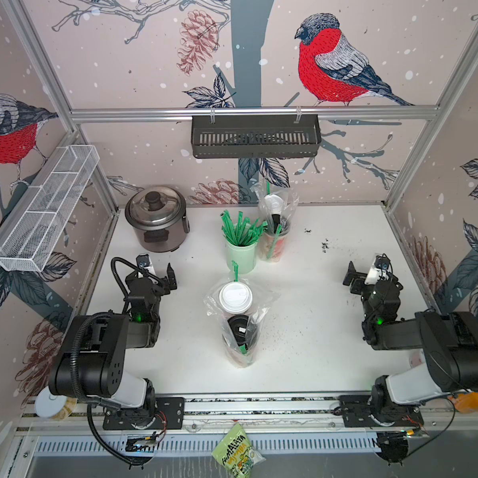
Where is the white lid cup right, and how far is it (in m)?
(275, 202), 0.996 m
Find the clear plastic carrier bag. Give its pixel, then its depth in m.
(277, 203), 0.992 m
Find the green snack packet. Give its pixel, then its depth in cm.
(234, 449), 69.5 cm
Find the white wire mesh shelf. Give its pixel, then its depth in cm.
(72, 164), 93.1 cm
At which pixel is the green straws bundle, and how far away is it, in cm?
(243, 232), 98.0 cm
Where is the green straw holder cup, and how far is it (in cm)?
(245, 256), 96.4 cm
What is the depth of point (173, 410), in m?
0.751
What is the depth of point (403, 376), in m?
0.606
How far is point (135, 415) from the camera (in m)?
0.686
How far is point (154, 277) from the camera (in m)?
0.793
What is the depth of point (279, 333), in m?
0.890
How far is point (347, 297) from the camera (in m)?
0.967
